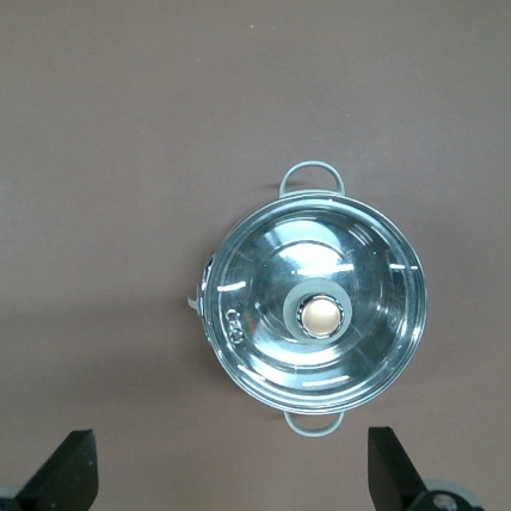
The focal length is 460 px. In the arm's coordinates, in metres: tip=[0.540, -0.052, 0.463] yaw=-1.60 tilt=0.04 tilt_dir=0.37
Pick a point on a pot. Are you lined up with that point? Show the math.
Pot: pixel (309, 302)
Where the gripper would land: (256, 290)
Error right in the image ≈ 0.054 m
Error up in the image ≈ 0.003 m
Image right, in the arm's axes = (cos(yaw), sin(yaw)) = (cos(-1.60), sin(-1.60)) = (-0.029, -1.000)
Image up, in the arm's axes = (-sin(yaw), cos(yaw)) = (1.000, -0.029)
Move = error right * image right + error up * image up = 0.054 * (-0.029, -1.000) + 0.003 * (1.000, -0.029) = (0.001, -0.054) m
Goal = tip + move = (0.540, -0.052) + (0.001, -0.054) = (0.541, -0.106) m
Length of the move = sqrt(0.001^2 + (-0.054)^2) = 0.054 m
Lined up (within 0.02 m)? 0.054 >= 0.02, so no
